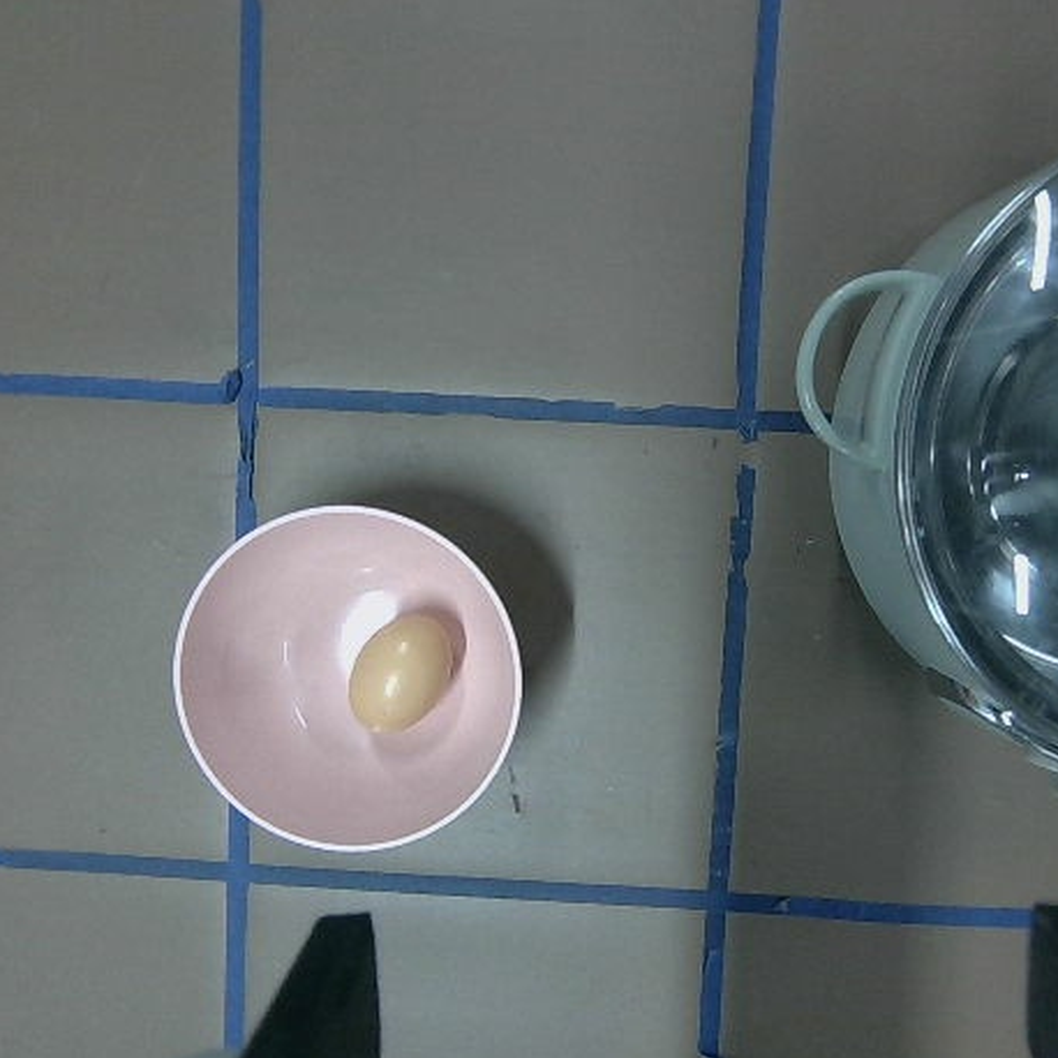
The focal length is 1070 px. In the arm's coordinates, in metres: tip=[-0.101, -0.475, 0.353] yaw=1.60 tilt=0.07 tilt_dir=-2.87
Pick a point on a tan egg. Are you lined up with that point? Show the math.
Tan egg: at (403, 666)
Spot straight below the gripper: (655, 634)
Gap right in the picture ~ -0.115 m
Gap up in the picture ~ -0.008 m
Picture right, in the arm's axes = (cos(yaw), sin(yaw)) = (cos(1.60), sin(1.60)) = (-0.029, 1.000)
Picture up, in the arm's axes = (-sin(yaw), cos(yaw)) = (-1.000, -0.029)
Move = gap right * picture right + gap up * picture up = -0.115 * (-0.029, 1.000) + (-0.008) * (-1.000, -0.029) = (0.011, -0.115) m
Target = tip + move = (-0.101, -0.475) + (0.011, -0.115) = (-0.090, -0.590) m
Distance to move = sqrt(0.011**2 + (-0.115)**2) = 0.116 m
Lined up (within 0.02 m)? 0.116 >= 0.02, so no
